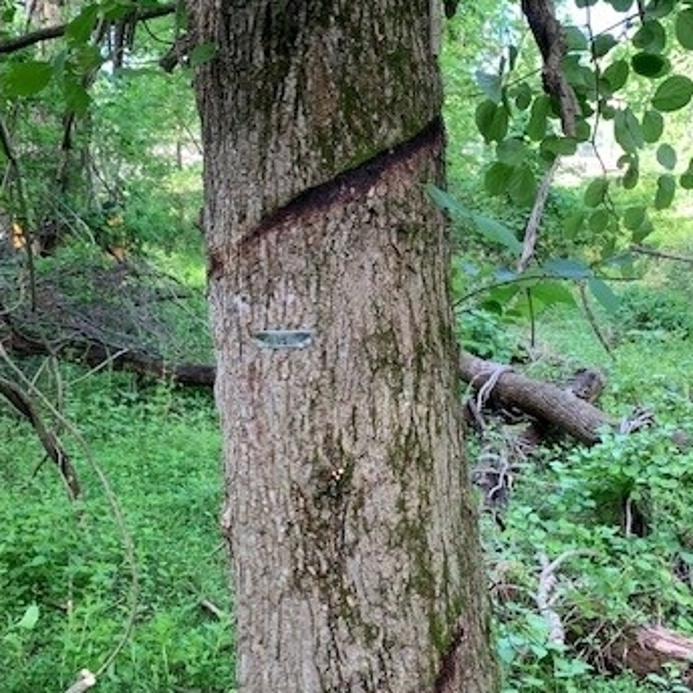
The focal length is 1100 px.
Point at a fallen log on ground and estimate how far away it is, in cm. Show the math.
Position in the image: (534, 399)
Opposite edges: (460, 365), (615, 428)
Size in pixels = √((615 − 460)² + (428 − 365)²) = 167 px
Actual size ≈ 73.6 cm
Distance = focal length × actual size ÷ size in pixels = 1100 × 73.6 ÷ 167 = 484.8 cm
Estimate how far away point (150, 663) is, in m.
2.652
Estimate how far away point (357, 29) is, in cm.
136.2
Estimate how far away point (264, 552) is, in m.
1.397
